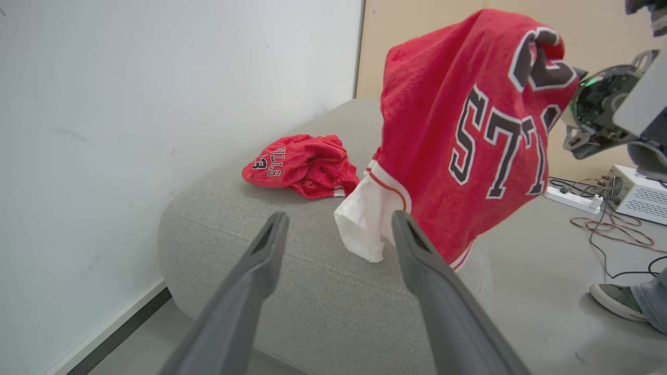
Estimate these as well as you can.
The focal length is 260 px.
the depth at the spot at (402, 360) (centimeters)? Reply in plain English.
Relative to the camera, the spot at (402, 360) sits at a depth of 32.3cm.
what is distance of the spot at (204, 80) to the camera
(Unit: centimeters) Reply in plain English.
The z-distance from the camera to the spot at (204, 80) is 59.2cm.
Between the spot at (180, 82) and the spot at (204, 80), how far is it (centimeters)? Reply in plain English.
Going straight from the spot at (204, 80) to the spot at (180, 82) covers 6.5cm.
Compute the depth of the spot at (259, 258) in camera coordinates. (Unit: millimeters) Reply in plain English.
From the viewpoint of this photo, the spot at (259, 258) is 83mm away.
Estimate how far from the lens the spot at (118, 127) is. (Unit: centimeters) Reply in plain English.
The distance from the camera to the spot at (118, 127) is 44.7cm.
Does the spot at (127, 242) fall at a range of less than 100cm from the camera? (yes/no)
yes
